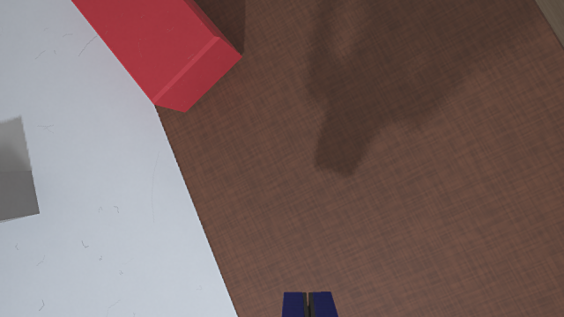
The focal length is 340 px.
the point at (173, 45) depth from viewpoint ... 16 centimetres
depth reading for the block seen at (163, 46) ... 16 centimetres
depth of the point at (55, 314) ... 21 centimetres
